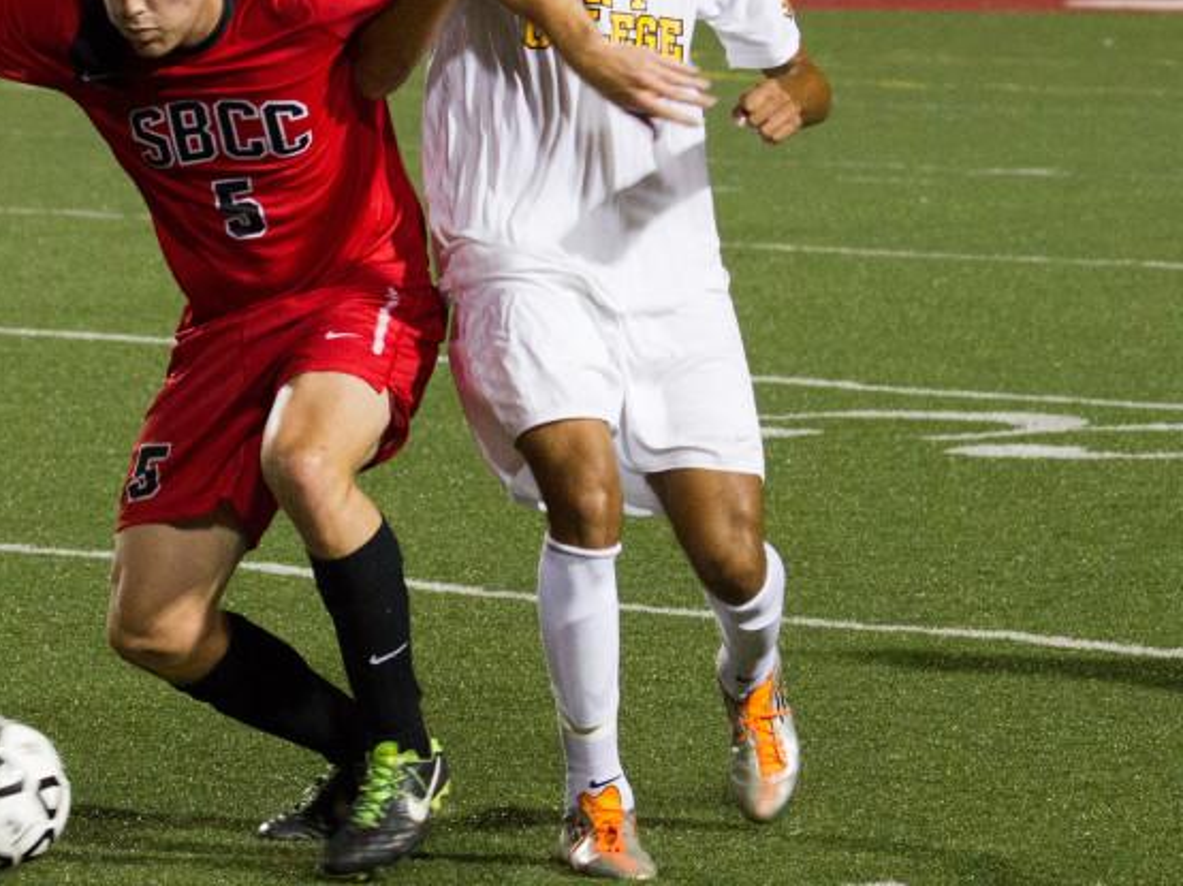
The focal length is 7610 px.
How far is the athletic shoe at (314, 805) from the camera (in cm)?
1196.9
